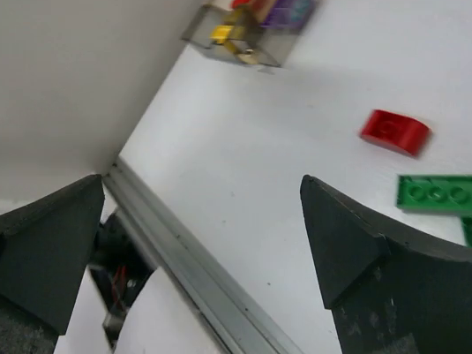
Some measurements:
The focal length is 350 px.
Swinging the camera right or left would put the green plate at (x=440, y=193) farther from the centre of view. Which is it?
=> left
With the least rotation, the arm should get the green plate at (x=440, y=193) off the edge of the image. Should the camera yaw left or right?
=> left
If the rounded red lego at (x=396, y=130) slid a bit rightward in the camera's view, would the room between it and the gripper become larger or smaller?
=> larger
